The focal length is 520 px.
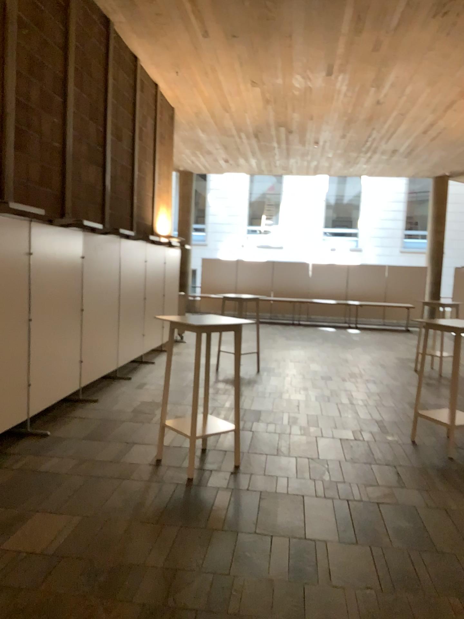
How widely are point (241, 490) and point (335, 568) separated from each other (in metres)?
1.05

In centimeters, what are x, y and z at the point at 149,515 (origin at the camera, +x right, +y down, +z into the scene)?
(-51, 134, 328)

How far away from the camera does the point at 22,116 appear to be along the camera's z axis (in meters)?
4.69

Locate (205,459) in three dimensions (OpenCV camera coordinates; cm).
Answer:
(-21, 127, 422)

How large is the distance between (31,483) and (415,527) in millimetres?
2605

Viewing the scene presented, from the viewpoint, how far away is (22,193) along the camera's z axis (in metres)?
4.75

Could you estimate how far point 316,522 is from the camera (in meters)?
3.31

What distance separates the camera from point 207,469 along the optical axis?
4.06 m

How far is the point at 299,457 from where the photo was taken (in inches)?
175

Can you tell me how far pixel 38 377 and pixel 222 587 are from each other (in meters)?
2.98

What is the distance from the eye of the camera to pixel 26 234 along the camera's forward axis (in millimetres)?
4598

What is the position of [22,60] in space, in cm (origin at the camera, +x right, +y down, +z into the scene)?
(-188, -217, 467)

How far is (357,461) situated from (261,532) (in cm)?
154

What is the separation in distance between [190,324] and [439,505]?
223cm

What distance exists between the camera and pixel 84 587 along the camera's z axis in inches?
99.6

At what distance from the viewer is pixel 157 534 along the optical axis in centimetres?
305

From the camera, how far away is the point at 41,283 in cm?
483
